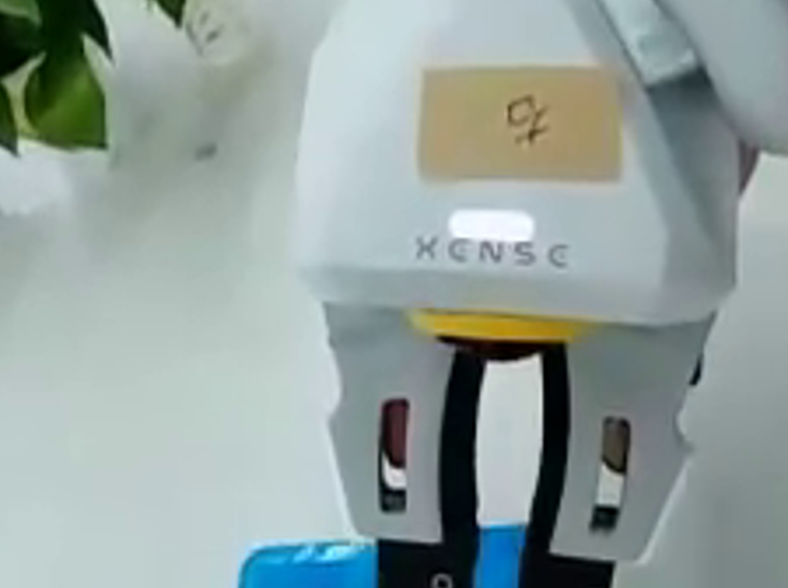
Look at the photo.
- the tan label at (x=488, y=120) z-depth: 9.1cm
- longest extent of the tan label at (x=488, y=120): 2.5cm
